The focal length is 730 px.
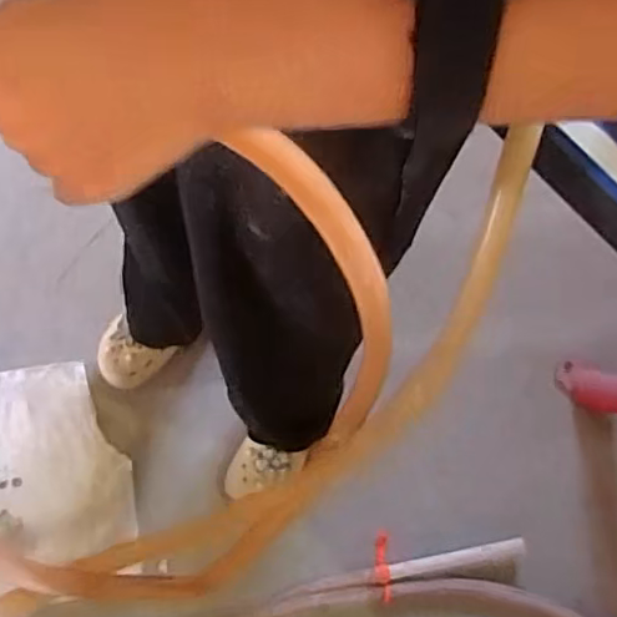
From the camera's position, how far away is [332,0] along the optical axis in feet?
0.732

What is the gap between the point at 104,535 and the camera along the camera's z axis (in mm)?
1061

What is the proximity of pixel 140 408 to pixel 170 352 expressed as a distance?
103 mm

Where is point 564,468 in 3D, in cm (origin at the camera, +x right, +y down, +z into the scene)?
(41.4, 26.5, 120.0)

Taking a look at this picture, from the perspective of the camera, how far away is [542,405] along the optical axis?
124.6 cm

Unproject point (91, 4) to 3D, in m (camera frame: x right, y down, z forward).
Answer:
(-0.069, -0.095, 0.237)

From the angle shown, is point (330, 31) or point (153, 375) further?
point (153, 375)

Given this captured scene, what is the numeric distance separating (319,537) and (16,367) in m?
0.559

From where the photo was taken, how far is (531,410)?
1249mm

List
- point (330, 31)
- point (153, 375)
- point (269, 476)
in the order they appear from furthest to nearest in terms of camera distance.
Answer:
point (153, 375) > point (269, 476) > point (330, 31)

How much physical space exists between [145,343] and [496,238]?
2.355ft

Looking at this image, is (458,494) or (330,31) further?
(458,494)

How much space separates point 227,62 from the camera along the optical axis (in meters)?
0.232

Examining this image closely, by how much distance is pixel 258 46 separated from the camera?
22.9cm

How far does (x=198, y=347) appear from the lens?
1.222 m

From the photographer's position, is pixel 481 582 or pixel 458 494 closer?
pixel 481 582

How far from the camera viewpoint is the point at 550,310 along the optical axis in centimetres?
129.6

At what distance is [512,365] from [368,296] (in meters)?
0.875

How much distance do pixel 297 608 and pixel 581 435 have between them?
0.540 metres

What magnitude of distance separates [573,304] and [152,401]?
2.409 ft

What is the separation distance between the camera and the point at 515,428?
1.250 meters

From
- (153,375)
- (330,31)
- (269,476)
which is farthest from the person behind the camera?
(153,375)

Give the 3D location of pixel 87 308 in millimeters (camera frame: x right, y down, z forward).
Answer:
(-370, 4, 1213)
